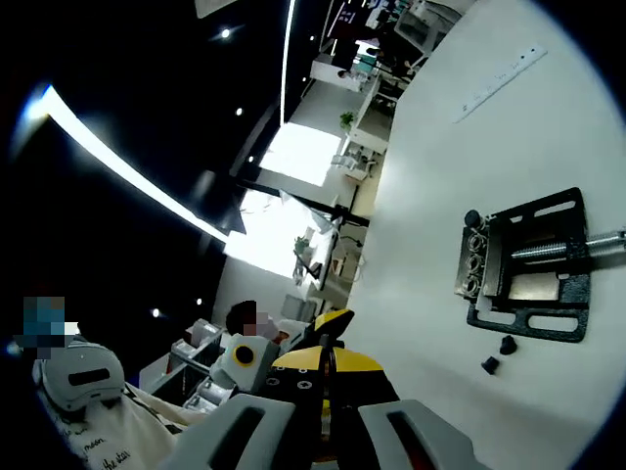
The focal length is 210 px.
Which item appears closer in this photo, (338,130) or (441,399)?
(441,399)

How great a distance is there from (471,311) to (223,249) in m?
4.502

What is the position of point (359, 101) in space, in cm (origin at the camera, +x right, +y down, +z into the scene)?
(92.8, -379.2, 436.0)

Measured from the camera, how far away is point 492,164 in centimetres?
20.3

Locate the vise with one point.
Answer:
(528, 264)

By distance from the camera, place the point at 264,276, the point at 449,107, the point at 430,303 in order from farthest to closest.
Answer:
the point at 264,276, the point at 449,107, the point at 430,303

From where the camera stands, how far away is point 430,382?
0.660 feet

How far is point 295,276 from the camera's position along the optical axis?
4.025m

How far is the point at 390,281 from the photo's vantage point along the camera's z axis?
434 mm

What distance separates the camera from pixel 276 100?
11.115ft

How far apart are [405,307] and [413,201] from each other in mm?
248

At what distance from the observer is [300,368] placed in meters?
0.078

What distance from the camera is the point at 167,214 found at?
7.612ft

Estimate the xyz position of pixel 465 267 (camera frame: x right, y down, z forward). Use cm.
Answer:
(14.9, 2.1, 18.1)

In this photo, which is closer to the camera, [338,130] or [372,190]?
[372,190]

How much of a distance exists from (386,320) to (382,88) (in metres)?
3.877

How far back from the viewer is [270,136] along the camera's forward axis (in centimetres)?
413.5

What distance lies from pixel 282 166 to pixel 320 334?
458.9 cm
